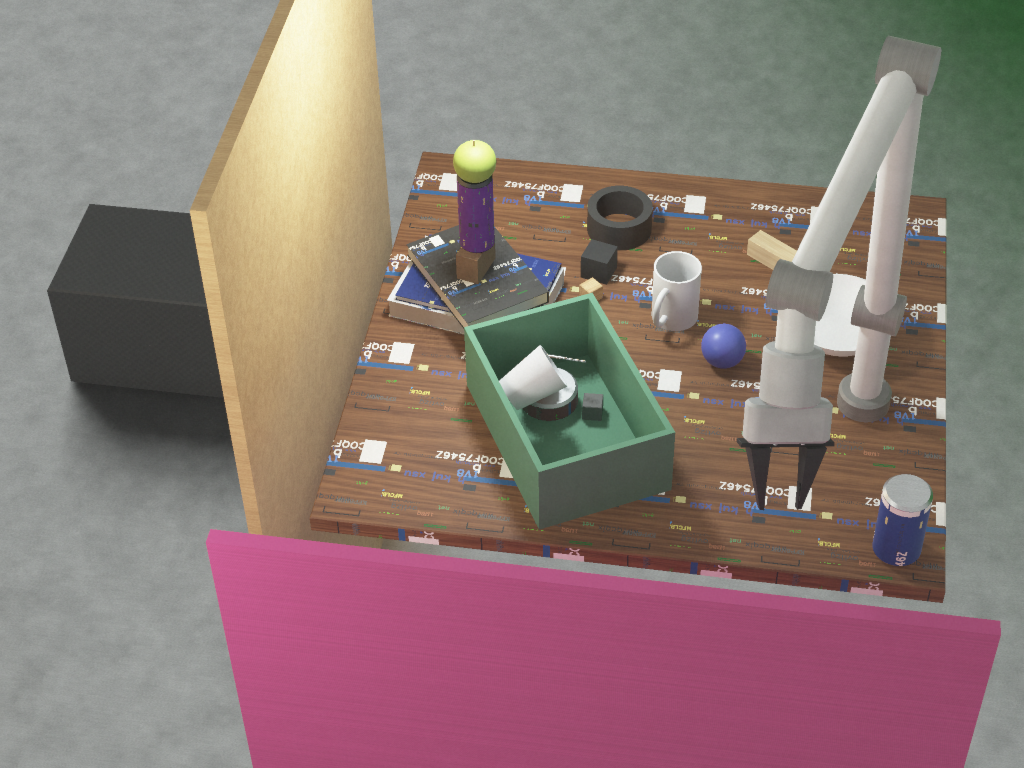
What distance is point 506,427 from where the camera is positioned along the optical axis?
263.2 centimetres

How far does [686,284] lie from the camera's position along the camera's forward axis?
281.1 cm

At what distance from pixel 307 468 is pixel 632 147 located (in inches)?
69.27

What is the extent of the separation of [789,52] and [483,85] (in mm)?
764

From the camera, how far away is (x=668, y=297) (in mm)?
2832

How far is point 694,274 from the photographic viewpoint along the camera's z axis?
2866 mm

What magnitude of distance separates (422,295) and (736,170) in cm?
163.8

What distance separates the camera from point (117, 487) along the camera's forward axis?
369.1cm

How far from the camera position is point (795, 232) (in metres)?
3.033

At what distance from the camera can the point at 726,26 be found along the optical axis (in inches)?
186.36

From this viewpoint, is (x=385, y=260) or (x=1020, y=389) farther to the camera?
(x=1020, y=389)

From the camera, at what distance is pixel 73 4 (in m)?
4.850

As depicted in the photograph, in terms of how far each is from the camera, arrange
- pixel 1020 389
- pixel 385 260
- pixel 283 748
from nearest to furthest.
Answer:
pixel 283 748 → pixel 385 260 → pixel 1020 389

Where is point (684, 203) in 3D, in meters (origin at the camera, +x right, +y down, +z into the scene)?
(0.283, -0.296, 3.087)

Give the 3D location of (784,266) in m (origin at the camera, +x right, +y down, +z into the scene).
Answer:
(0.314, -0.135, 2.166)

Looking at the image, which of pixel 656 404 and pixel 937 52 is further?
pixel 656 404

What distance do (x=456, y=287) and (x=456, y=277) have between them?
0.074 ft
